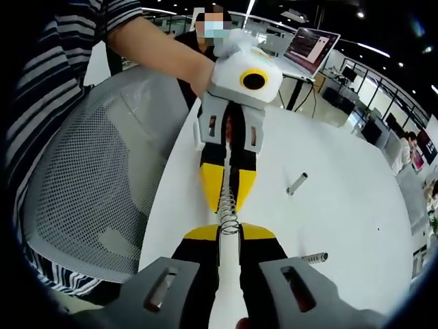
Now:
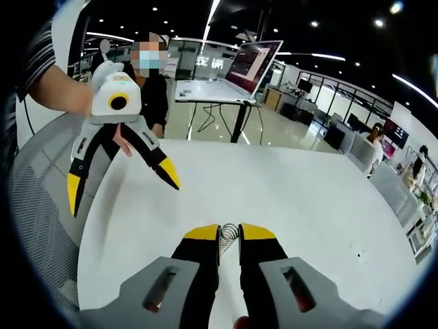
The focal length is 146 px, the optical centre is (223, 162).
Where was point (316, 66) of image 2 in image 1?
[361, 56]
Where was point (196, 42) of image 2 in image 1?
[239, 16]
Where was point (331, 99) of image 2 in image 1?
[373, 93]
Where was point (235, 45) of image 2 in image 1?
[280, 22]
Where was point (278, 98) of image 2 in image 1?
[323, 81]
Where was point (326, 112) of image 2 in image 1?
[367, 105]
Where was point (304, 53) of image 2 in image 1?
[350, 40]
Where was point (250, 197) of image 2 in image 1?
[311, 154]
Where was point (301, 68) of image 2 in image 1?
[346, 55]
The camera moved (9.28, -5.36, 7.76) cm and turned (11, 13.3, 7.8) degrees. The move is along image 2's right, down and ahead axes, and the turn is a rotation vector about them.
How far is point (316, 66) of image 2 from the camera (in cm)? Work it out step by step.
Match in image 1: (361, 56)
Lens distortion: too large to triangulate
Estimated depth ≈ 383.2 cm
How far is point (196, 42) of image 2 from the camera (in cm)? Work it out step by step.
Match in image 1: (239, 16)
Lens distortion: too large to triangulate
Estimated depth ≈ 373.7 cm
